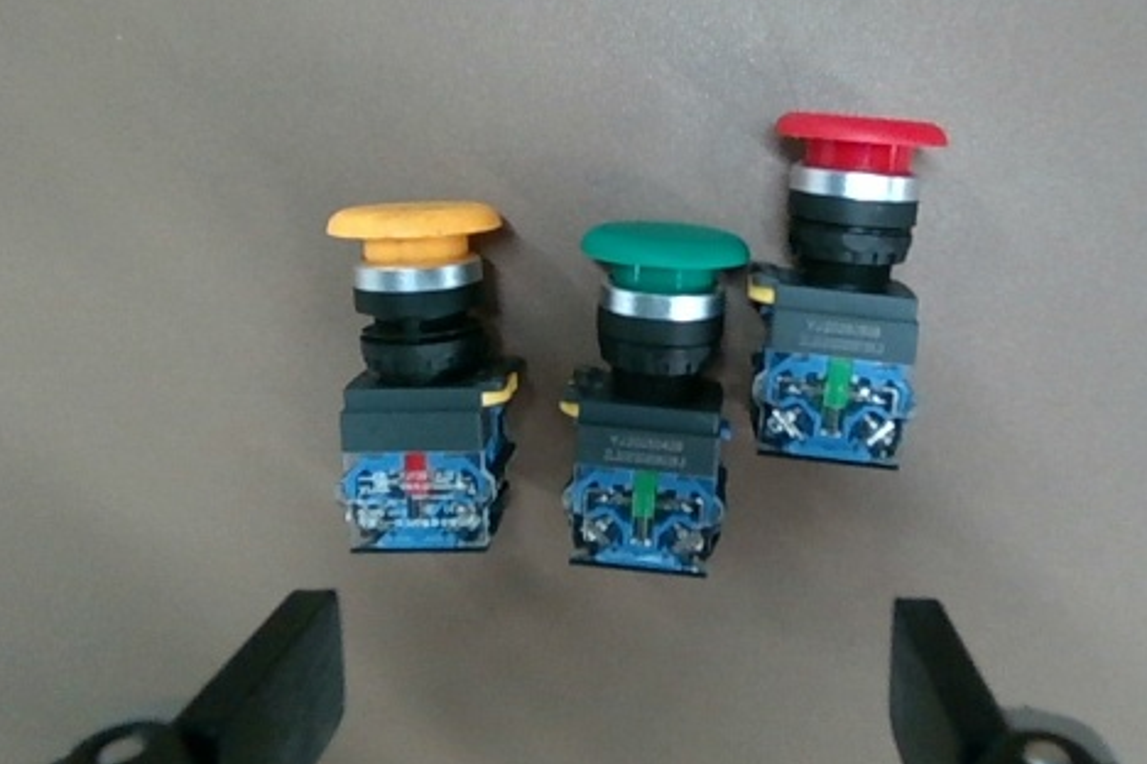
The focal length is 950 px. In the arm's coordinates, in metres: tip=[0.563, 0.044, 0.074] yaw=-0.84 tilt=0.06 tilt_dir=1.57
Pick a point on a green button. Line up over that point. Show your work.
Green button: at (660, 397)
Spot straight below the gripper: (648, 521)
Offset right in the image ≈ 0.003 m
Offset up in the image ≈ 0.029 m
Image right, in the arm's axes = (cos(yaw), sin(yaw)) = (cos(-0.84), sin(-0.84)) = (0.667, -0.745)
Image up, in the arm's axes = (-sin(yaw), cos(yaw)) = (0.745, 0.667)
Move = offset right × image right + offset up × image up = 0.003 × (0.667, -0.745) + 0.029 × (0.745, 0.667) = (0.024, 0.017) m
Target = tip + move = (0.563, 0.044) + (0.024, 0.017) = (0.587, 0.061) m
Distance to move = √(0.024² + 0.017²) = 0.029 m
Lined up before moving (within 0.02 m)? 0.029 ≥ 0.02, so no
